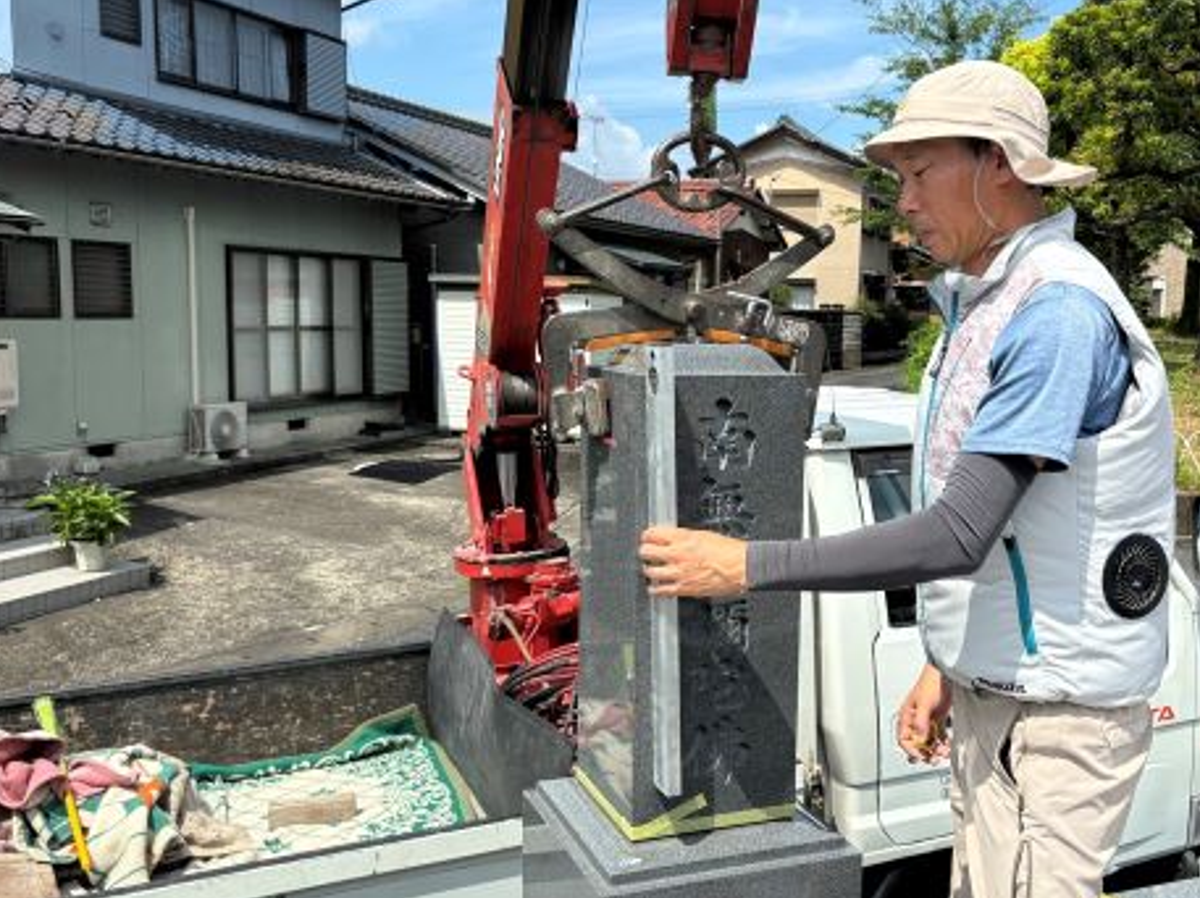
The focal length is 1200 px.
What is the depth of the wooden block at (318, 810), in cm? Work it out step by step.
Endpoints: (266, 815), (358, 807)
Physical span ≈ 32.8 cm
Apparent span = sqrt((358 - 266)^2 + (815 - 807)^2) = 92 px
Distance from the camera = focal length * physical span / apparent span = 1200 * 32.8 / 92 = 427.8 cm
